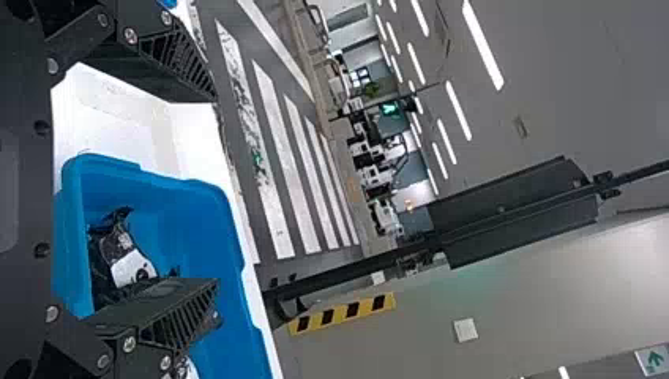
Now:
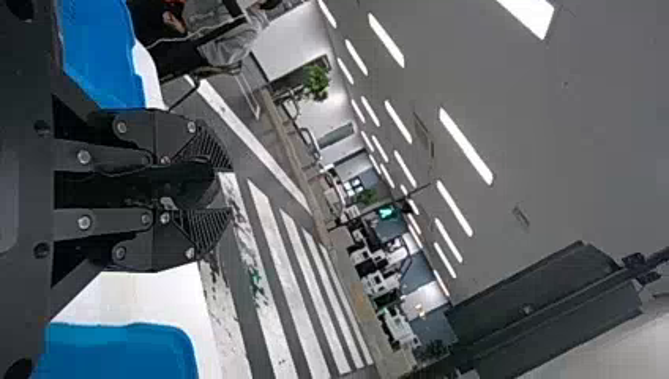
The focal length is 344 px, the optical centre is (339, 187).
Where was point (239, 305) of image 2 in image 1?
[242, 181]
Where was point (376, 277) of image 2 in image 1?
[371, 170]
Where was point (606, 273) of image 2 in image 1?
[575, 187]
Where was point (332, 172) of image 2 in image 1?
[339, 60]
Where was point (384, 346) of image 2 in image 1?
[370, 231]
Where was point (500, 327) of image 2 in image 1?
[472, 222]
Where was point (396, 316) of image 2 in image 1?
[386, 207]
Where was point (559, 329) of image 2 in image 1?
[521, 228]
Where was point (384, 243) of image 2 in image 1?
[383, 139]
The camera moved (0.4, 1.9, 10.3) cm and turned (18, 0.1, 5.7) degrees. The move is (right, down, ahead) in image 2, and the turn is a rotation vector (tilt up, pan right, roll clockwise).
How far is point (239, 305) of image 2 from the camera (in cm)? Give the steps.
Same point in image 1: (242, 181)
Lens distortion: small
Corrected for the turn = (242, 181) rotated by (-18, -0.1, -5.7) degrees = (242, 303)
Parallax in x = 242 - 239 = 3 px, too small to triangulate
Depth by eye ≈ 231.1 cm
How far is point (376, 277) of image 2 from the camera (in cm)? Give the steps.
Same point in image 1: (371, 170)
Lens distortion: small
Corrected for the turn = (371, 170) rotated by (-18, -0.1, -5.7) degrees = (375, 277)
Parallax in x = 375 - 376 = -1 px, too small to triangulate
Depth by eye ≈ 936.4 cm
